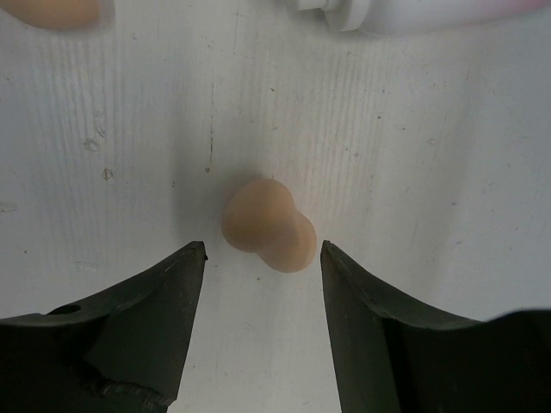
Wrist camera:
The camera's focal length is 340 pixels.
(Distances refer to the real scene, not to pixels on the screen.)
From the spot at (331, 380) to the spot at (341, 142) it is 0.172 m.
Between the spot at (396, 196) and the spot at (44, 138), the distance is 0.188 m.
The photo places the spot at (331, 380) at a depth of 0.244 m.
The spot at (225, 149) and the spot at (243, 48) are 0.048 m apart.
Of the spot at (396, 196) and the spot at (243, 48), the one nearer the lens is the spot at (243, 48).
